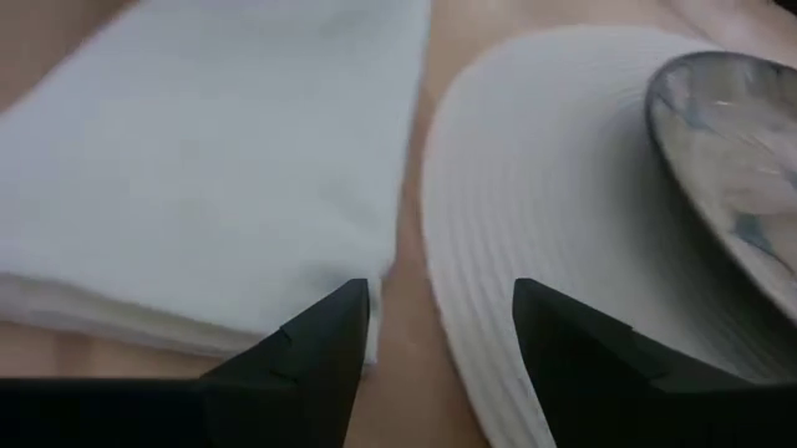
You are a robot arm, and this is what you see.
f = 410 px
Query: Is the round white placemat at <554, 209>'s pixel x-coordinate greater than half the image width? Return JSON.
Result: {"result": "yes"}
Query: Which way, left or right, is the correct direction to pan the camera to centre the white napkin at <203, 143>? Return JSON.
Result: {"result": "left"}
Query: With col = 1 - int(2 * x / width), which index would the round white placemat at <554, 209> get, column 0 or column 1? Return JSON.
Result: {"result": "column 0"}
